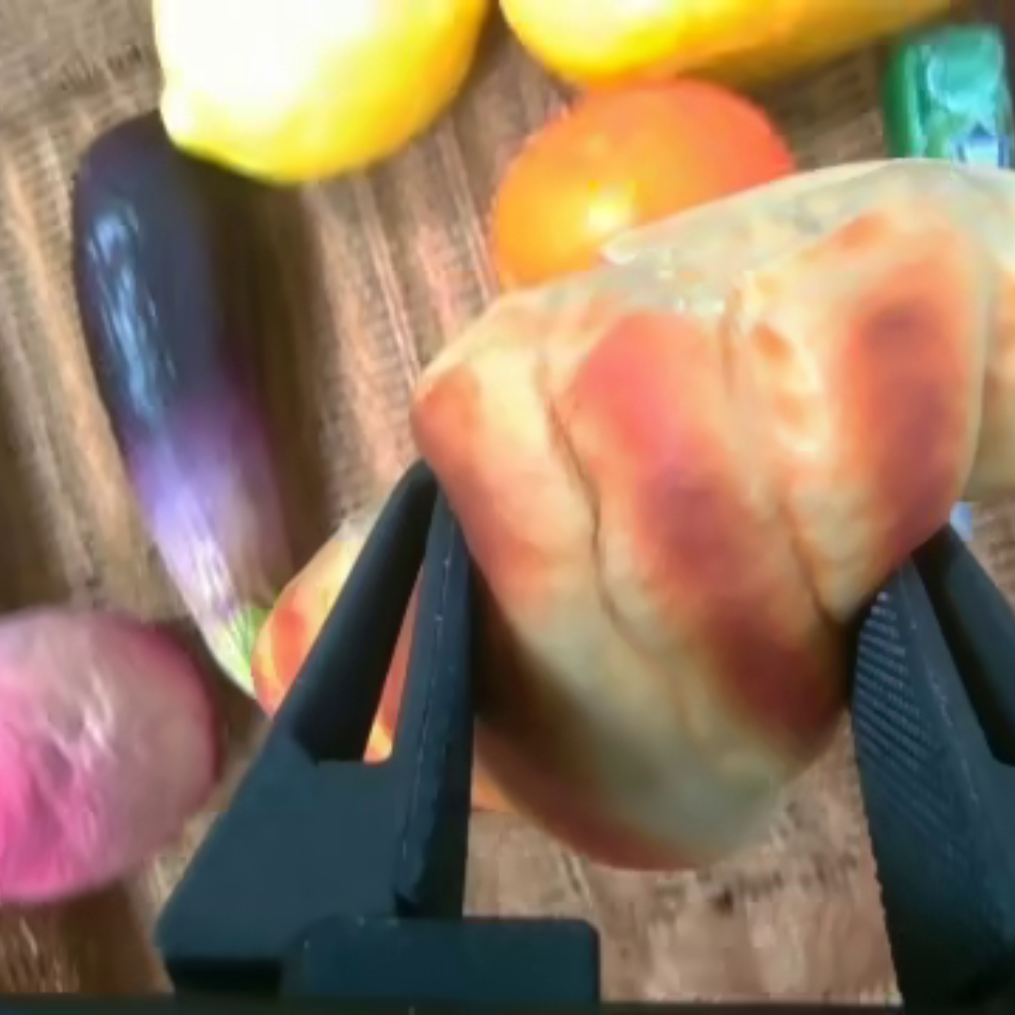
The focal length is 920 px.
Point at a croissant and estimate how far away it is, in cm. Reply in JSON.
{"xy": [799, 483], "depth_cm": 8.7}
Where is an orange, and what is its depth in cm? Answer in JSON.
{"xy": [632, 170], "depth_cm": 18.6}
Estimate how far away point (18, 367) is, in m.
0.281
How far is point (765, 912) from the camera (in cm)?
23.7
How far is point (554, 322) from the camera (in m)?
0.092
